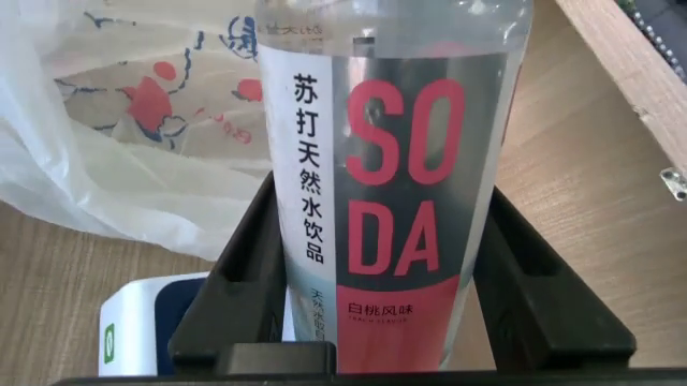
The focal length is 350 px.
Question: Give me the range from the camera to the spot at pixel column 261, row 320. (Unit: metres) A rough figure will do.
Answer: 0.07

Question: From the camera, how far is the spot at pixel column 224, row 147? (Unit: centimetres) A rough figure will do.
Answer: 31

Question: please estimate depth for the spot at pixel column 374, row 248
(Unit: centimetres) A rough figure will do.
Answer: 7

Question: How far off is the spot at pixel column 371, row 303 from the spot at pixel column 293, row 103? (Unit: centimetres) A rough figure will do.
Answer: 5

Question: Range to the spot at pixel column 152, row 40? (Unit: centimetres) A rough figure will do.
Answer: 27

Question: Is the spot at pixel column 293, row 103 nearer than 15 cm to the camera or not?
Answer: yes

